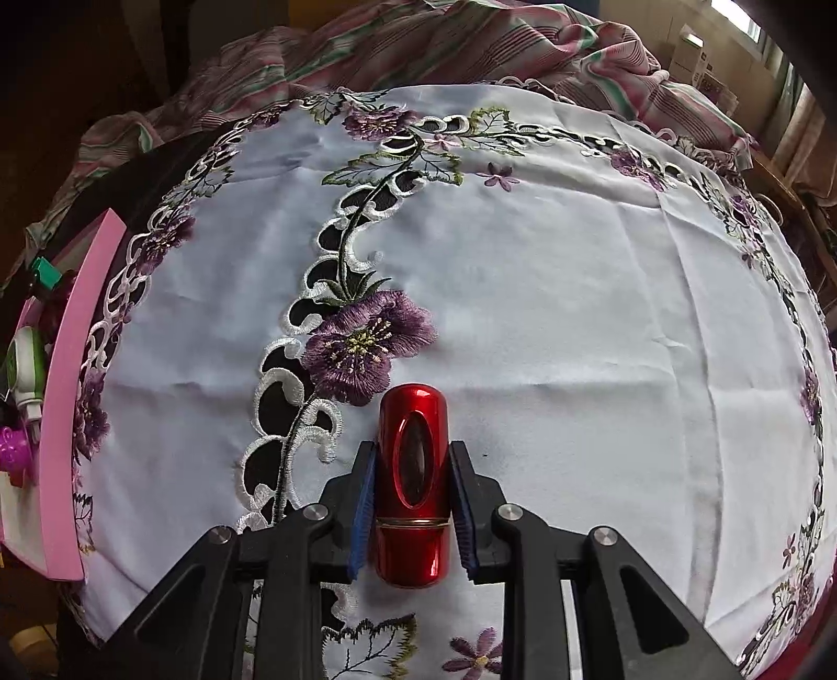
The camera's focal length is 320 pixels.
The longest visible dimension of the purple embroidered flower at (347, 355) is 6.1 centimetres.
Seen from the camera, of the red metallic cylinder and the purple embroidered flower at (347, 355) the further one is the purple embroidered flower.
